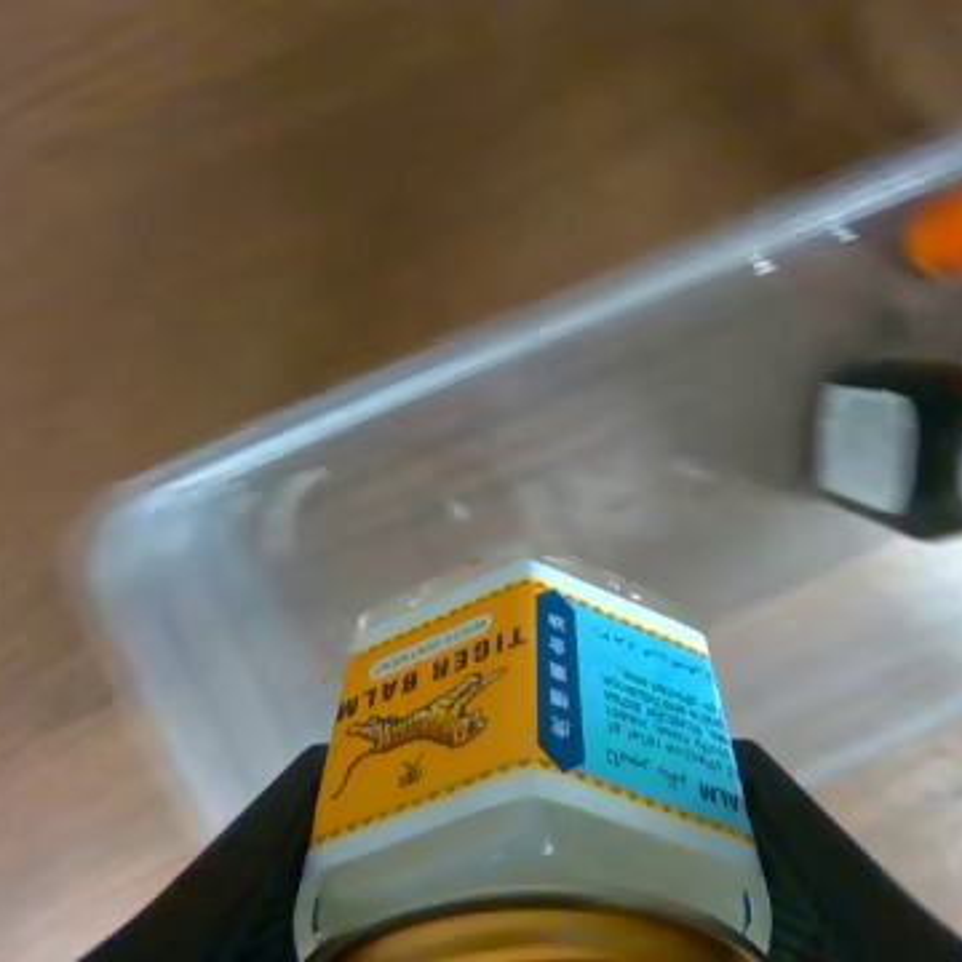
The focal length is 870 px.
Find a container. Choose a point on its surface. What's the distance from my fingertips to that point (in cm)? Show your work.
Where the fingertips would meet: at (535, 790), depth ≈ 9.5 cm
Container: at (530, 784), depth ≈ 6.8 cm
Forward = object depth - fingertip depth = 6.8 - 9.5 = -2.7 cm
Right of the fingertips ≈ 0.0 cm
Down from the fingertips ≈ -1.0 cm
Total distance = sqrt(forward^2 + right^2 + down^2) = sqrt((-2.7)^2 + 0.0^2 + (-1.0)^2) = 2.9 cm
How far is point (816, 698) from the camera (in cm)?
32.4
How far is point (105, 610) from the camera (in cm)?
29.5
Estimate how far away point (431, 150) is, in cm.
29.1
